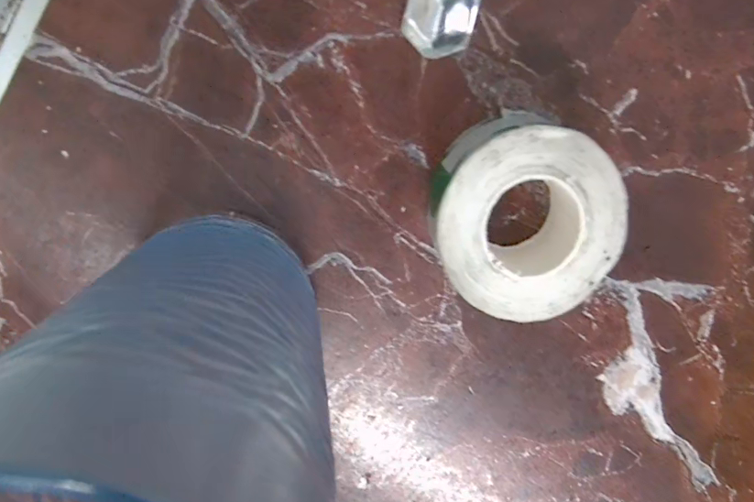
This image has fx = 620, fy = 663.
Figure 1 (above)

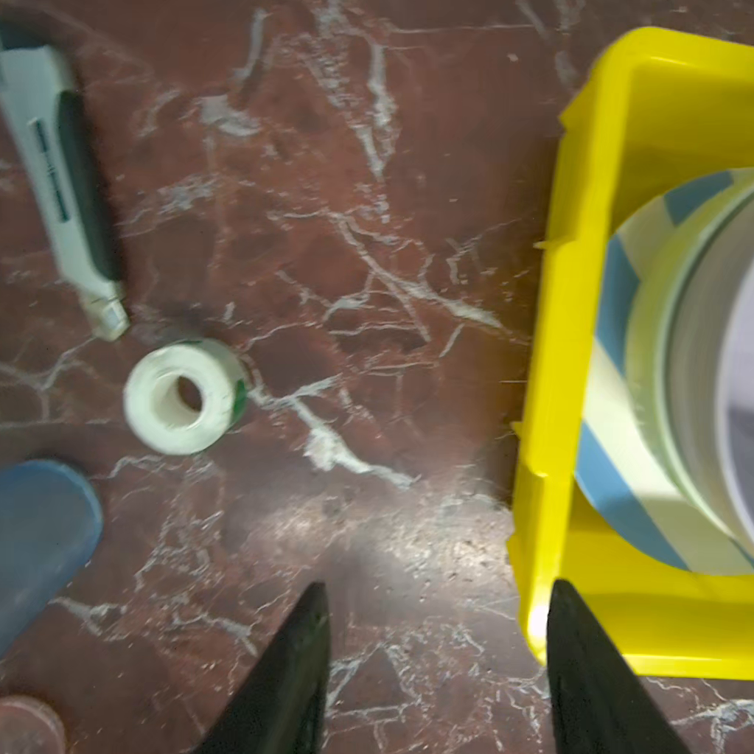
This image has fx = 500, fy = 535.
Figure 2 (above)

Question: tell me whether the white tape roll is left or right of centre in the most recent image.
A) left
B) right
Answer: A) left

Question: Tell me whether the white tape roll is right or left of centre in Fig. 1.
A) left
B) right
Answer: B) right

